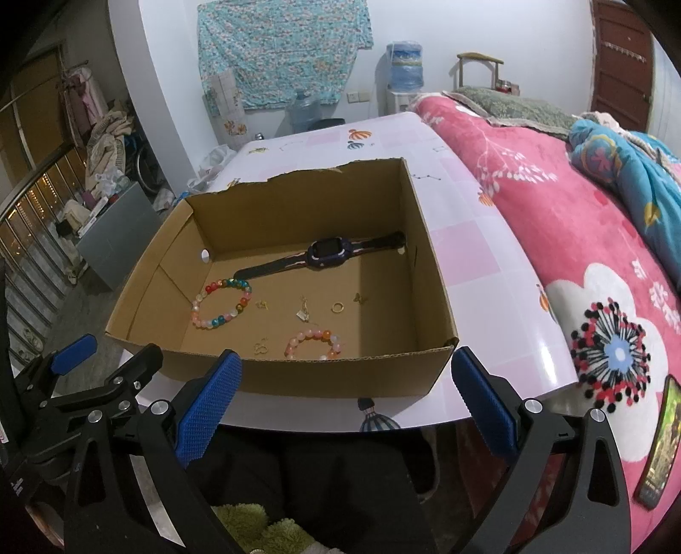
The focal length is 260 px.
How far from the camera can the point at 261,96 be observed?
1545mm

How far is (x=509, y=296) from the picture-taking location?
0.805 ft

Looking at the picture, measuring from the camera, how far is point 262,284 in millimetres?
323

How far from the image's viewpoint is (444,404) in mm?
205

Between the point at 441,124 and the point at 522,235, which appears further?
the point at 441,124

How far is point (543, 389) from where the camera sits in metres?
0.176

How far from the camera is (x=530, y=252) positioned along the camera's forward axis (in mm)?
273

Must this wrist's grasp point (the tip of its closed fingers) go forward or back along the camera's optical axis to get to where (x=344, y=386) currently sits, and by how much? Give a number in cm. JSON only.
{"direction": "forward", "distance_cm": 5.7}

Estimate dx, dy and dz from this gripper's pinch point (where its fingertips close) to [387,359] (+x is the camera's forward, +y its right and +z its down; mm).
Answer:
(7, 20, 5)

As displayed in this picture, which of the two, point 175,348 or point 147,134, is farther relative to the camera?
point 147,134

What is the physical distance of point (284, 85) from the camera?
1503mm

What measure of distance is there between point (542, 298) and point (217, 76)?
2088 millimetres

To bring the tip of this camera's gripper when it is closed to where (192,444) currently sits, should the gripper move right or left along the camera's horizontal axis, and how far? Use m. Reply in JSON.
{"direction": "left", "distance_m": 0.049}

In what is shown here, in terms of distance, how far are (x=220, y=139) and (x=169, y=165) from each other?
0.483 m

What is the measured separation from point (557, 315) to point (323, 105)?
2.019m

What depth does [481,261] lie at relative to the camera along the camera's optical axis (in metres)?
0.284

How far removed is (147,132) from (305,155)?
1.542 meters

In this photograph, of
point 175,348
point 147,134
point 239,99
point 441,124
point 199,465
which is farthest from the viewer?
point 239,99

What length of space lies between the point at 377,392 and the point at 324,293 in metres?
0.134

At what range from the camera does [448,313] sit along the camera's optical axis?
13.7 cm

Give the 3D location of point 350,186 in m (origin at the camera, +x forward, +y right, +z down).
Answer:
(0.290, 0.002, -0.109)

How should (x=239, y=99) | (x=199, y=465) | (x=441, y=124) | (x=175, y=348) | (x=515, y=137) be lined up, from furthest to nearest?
(x=239, y=99) > (x=441, y=124) > (x=515, y=137) > (x=175, y=348) > (x=199, y=465)

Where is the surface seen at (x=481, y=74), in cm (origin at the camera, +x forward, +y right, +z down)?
(136.7, 103.2, -160.1)

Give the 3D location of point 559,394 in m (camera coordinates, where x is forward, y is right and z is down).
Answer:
(0.195, 0.228, 0.122)

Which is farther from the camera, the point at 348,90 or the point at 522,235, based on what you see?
the point at 348,90

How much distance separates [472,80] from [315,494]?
7.781 ft

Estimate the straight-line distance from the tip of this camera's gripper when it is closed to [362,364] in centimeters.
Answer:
1.9
